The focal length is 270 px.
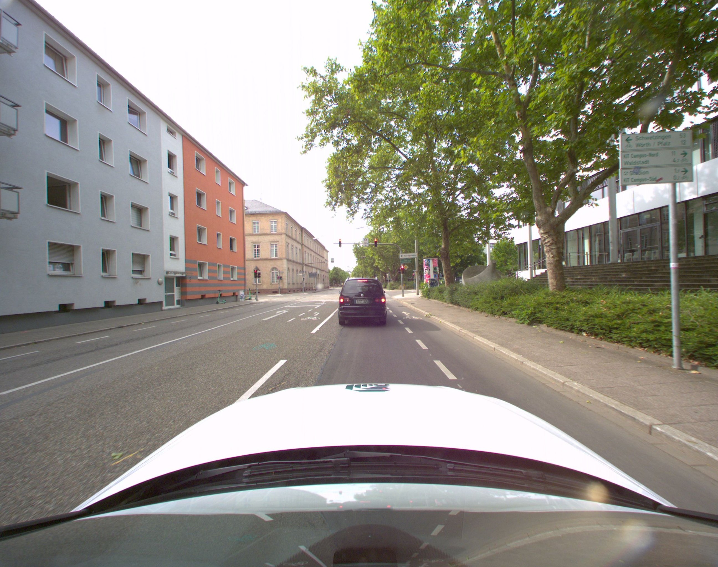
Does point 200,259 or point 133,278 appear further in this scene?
point 200,259

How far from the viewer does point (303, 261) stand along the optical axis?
57531 mm

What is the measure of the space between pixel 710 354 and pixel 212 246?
2574cm

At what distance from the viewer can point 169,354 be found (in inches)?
235

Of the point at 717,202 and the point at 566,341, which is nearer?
the point at 566,341

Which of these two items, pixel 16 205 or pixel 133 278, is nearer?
pixel 16 205

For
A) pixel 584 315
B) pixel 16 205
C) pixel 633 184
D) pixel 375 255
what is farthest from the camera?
pixel 375 255

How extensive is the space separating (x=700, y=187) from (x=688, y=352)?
56.2 feet

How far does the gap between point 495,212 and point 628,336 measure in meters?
5.72

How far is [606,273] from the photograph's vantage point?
13969 millimetres

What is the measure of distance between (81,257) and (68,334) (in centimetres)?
430

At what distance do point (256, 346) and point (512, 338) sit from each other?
20.4 ft

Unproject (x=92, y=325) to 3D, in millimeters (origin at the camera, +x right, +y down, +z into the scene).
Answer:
(-11447, 1794, 11313)

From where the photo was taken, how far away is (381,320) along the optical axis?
31.4 feet

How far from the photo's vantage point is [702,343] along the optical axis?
4.01 m

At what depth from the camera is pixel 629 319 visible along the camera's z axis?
5.22m

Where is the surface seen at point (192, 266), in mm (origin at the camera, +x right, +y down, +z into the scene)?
(-12511, -1124, 19641)

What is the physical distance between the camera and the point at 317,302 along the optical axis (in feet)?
71.7

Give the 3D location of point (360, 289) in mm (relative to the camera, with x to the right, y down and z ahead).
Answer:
(-123, 271, 9353)

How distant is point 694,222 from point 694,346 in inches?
712

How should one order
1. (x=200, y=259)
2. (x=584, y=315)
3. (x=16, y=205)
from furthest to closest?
(x=200, y=259) → (x=16, y=205) → (x=584, y=315)

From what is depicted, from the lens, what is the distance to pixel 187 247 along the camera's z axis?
19083mm

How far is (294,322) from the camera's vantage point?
1048cm
